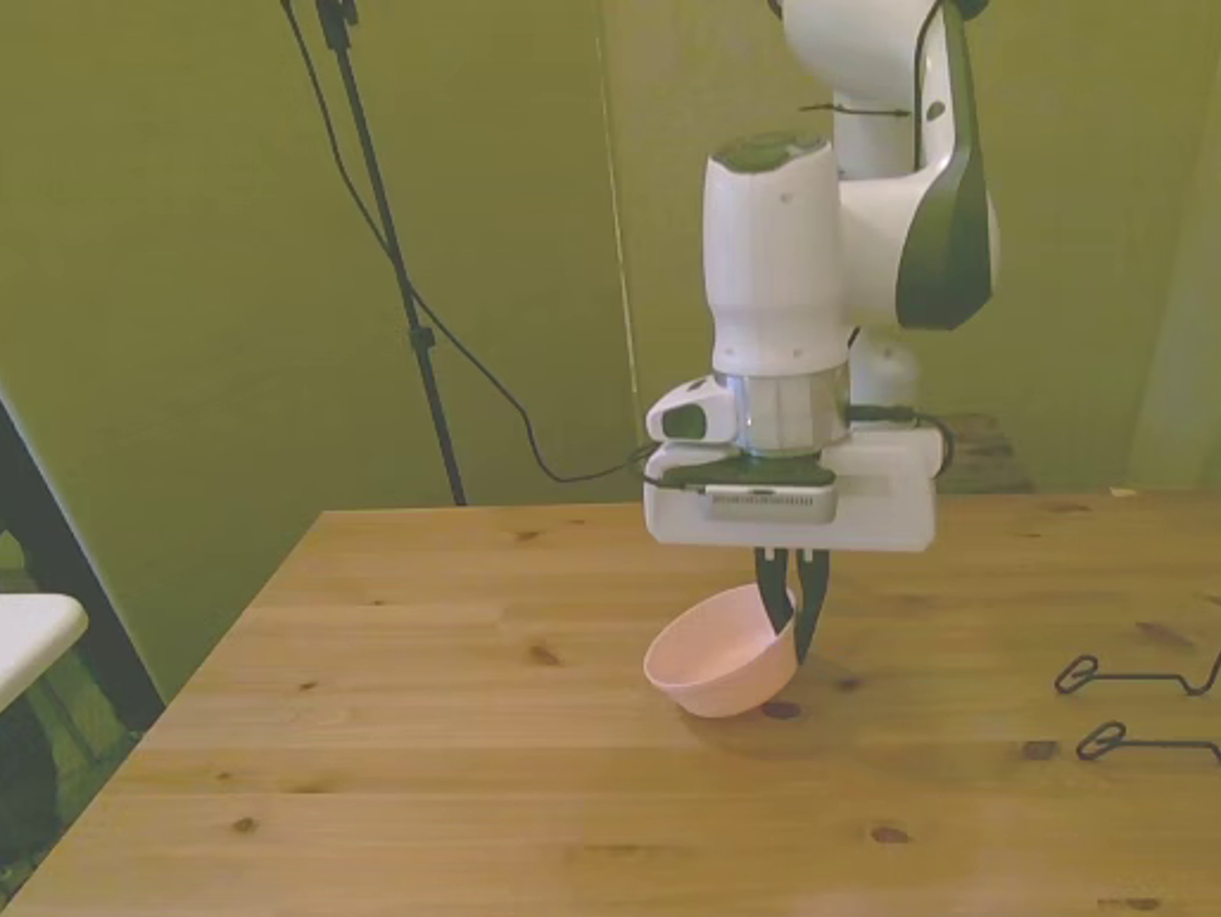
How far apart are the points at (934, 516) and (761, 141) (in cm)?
24.7
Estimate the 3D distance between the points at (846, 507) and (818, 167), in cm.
20.5
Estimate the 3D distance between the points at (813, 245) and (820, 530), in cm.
18.2
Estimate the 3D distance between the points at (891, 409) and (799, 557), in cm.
11.9
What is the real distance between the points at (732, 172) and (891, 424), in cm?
17.9
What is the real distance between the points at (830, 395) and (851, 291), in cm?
8.3
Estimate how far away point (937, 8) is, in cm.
65.7
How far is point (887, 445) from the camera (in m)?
0.589
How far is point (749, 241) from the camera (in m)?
0.532
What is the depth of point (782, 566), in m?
0.651
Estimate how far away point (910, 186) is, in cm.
59.1
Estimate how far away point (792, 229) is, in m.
0.529
